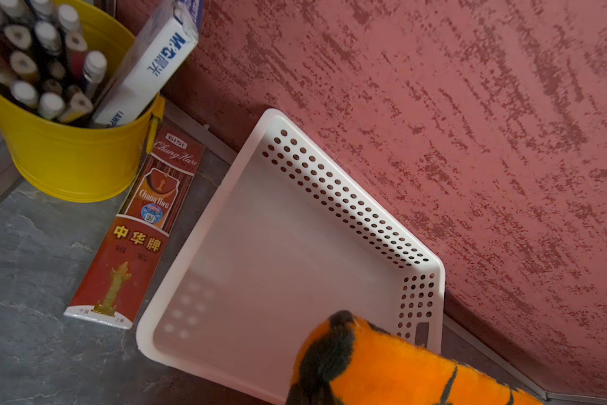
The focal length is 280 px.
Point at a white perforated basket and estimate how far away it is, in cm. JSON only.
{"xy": [294, 250], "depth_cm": 37.6}
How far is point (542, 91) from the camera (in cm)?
22.1
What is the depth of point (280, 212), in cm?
37.7
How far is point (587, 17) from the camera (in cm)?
18.1
